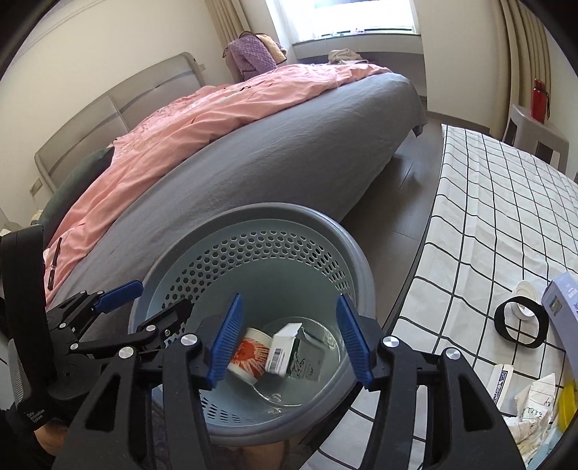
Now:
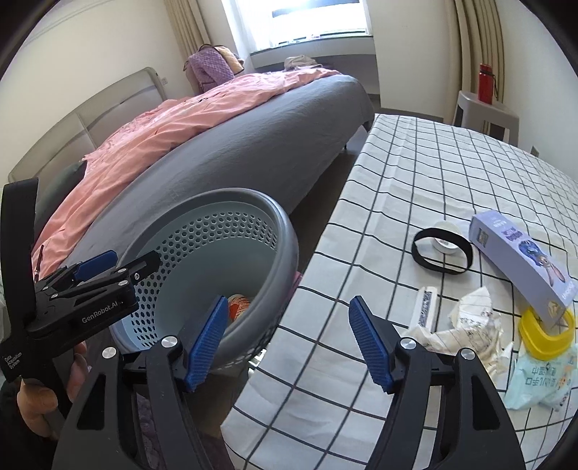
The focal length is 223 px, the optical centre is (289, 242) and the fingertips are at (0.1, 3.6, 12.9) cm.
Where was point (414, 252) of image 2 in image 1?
[496, 319]
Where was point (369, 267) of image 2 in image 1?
[455, 338]
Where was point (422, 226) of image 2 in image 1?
[504, 283]
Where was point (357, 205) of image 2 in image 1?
[445, 252]
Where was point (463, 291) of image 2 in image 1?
[529, 363]
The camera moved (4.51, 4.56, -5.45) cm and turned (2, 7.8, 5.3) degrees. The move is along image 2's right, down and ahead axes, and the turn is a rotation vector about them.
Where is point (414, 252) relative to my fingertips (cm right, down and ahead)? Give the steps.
In image 1: (496, 319)
Lens distortion: too large to triangulate
Depth ≈ 19.1 cm
Right of the camera ≈ 12.1 cm
Down from the camera ≈ 1.0 cm
Offset = (right, down, depth) - fingertips = (12.1, 1.0, 19.1) - (0.1, 3.6, 12.9) = (12.0, -2.6, 6.2) cm
Would closing now pinch that exact spot? no
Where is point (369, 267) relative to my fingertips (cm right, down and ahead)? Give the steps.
In image 1: (455, 338)
Lens distortion: too large to triangulate
Depth ≈ 19.3 cm
Right of the camera ≈ 7.3 cm
Down from the camera ≈ 2.3 cm
Offset = (right, down, depth) - fingertips = (7.3, 2.3, 19.3) - (0.1, 3.6, 12.9) = (7.2, -1.3, 6.4) cm
Would closing now pinch that exact spot? no
